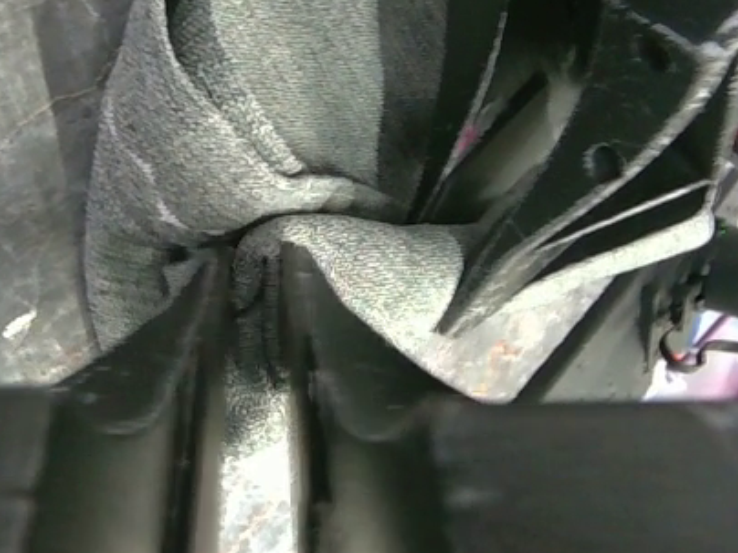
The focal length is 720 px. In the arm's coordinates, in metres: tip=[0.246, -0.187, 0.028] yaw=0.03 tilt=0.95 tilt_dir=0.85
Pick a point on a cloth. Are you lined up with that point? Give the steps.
Cloth: pixel (273, 93)
Spot straight below the gripper: (251, 262)
Gap right in the picture ≈ 0.025 m
Gap up in the picture ≈ 0.031 m
Picture right, in the arm's axes = (cos(yaw), sin(yaw)) = (cos(0.03), sin(0.03)) = (1.000, 0.030)
Picture up, in the arm's axes = (-sin(yaw), cos(yaw)) = (-0.030, 1.000)
Move = gap right * picture right + gap up * picture up = 0.025 * (1.000, 0.030) + 0.031 * (-0.030, 1.000) = (0.024, 0.032) m
Goal = tip + move = (0.246, -0.187) + (0.024, 0.032) = (0.270, -0.155) m
Length of the move = sqrt(0.024^2 + 0.032^2) = 0.040 m
Lined up (within 0.02 m)? 0.040 >= 0.02, so no
